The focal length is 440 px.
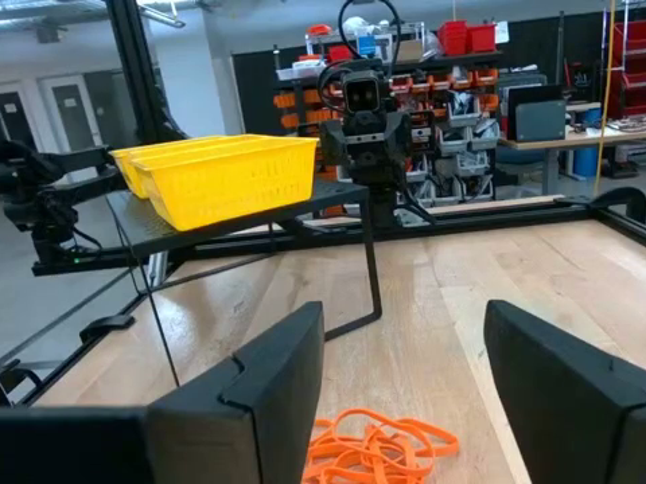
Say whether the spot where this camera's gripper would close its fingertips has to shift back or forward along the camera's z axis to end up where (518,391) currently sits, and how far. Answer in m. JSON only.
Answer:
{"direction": "back", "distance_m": 0.025}

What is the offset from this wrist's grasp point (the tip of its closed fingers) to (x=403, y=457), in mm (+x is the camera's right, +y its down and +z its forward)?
(34, 125, 175)

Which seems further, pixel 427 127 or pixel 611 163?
pixel 611 163

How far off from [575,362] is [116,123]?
225.87 inches

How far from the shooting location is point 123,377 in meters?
0.456

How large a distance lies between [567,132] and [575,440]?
2.535m

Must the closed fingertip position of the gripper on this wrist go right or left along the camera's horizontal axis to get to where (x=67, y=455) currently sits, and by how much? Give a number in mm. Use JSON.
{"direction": "left", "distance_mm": 41}

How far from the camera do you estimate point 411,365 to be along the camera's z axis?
0.396 metres

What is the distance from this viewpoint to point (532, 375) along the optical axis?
3.06 inches

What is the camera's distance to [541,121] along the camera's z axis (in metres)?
2.050

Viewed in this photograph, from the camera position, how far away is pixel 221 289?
25.55 inches

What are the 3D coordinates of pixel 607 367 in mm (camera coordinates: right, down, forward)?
(45, 20, 64)

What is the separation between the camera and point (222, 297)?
2.019 ft

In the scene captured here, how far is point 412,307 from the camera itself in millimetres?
502

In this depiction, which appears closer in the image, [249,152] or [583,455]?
[583,455]

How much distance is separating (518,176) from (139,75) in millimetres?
3514

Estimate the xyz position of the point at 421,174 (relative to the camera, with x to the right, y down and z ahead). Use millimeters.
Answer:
(533, -363, 2275)

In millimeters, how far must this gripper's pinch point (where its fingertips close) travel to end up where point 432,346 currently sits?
335

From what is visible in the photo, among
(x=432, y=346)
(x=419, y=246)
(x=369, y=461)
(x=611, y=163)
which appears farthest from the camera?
(x=611, y=163)

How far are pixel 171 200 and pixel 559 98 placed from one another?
2196mm

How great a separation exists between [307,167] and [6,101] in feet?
19.744

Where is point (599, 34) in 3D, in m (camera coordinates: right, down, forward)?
(2.810, -2.116, 4.121)

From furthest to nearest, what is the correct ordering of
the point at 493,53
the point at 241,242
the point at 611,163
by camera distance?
1. the point at 611,163
2. the point at 493,53
3. the point at 241,242

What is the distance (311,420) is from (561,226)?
723 millimetres

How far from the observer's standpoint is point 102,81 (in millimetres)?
4996

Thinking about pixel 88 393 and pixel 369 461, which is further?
pixel 88 393

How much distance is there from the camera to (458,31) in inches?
81.12
